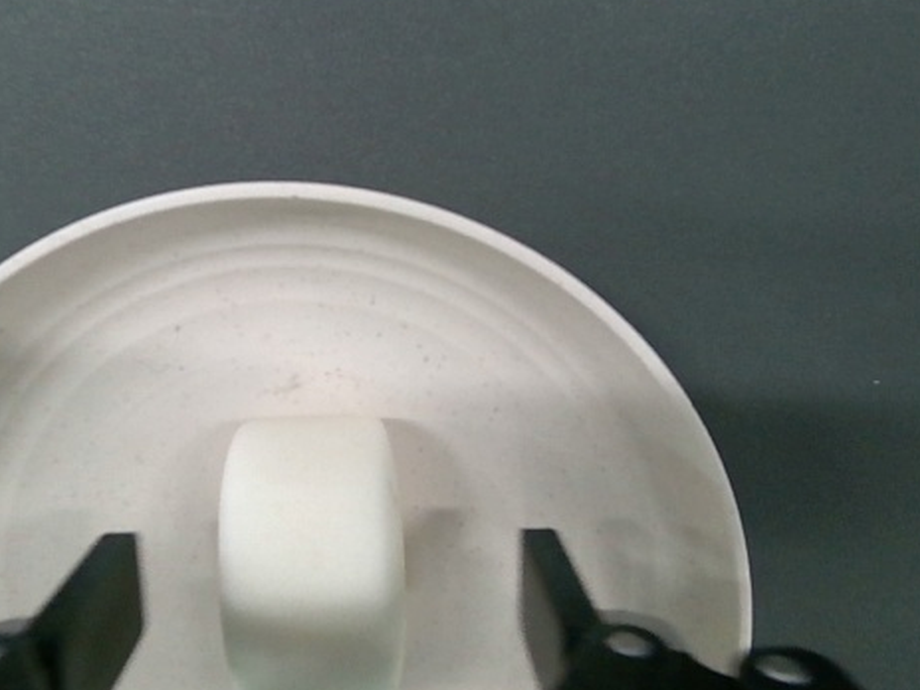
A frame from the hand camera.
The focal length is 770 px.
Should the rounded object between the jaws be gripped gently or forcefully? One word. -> Gently
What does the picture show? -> A smooth, rounded off-white object sits in a pale round dish on a dark grey surface, with black gripper jaws on either side of it.
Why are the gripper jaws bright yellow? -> They aren't; they're black.
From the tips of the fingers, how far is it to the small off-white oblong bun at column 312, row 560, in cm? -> 2.3 cm.
